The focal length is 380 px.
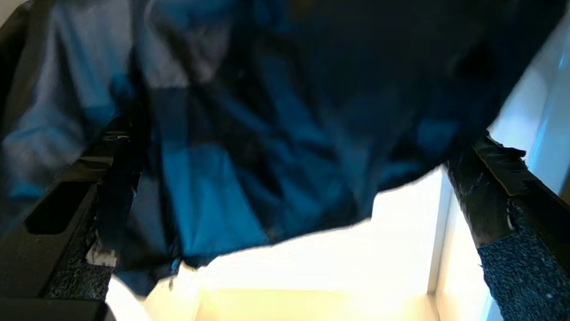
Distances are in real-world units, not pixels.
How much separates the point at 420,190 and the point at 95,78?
0.194 meters

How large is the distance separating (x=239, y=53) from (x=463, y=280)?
20.4 centimetres

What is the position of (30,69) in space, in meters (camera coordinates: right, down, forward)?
(-0.081, -0.029, 0.114)

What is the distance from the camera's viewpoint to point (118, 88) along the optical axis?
4.46 inches

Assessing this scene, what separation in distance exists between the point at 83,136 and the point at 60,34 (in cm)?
3.2

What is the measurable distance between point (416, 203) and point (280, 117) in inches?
6.40

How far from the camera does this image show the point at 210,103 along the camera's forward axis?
11.0cm

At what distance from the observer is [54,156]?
0.121 metres

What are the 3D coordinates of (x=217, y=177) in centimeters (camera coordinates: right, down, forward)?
(-2.2, 0.5, 12.1)

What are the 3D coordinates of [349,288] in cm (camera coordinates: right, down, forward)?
(4.8, 9.7, 29.8)

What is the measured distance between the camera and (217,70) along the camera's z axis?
106mm

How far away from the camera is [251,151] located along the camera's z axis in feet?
0.377

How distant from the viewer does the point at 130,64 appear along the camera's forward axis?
0.109 metres

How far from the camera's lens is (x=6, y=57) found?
0.140 metres

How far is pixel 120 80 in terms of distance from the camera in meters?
0.112

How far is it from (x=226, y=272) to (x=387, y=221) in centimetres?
13.3

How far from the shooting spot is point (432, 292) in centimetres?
29.2
